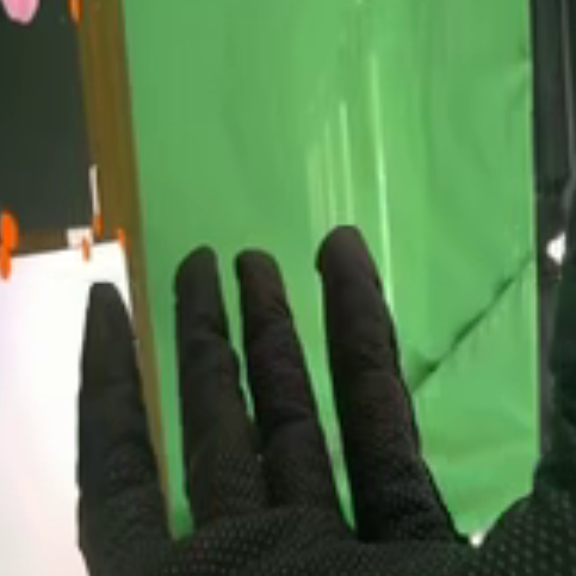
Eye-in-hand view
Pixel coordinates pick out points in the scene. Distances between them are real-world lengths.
Distance between pixel (552, 91) and pixel (506, 177) please
Tell me briefly.
=> Pixel (552, 91) and pixel (506, 177) sit about 0.30 m from each other.
what's the real distance pixel (488, 352) to pixel (209, 127)
Tell me briefly.
=> The 3D distance between pixel (488, 352) and pixel (209, 127) comes to 1.06 m.
What depth would a depth sensor at the camera report for pixel (506, 177)? Tell me briefly.
=> The picture puts pixel (506, 177) at a depth of 1.37 m.
What's the 3D distance pixel (398, 141) to pixel (205, 220)? Tell me briefly.
=> Going straight from pixel (398, 141) to pixel (205, 220) covers 0.63 m.
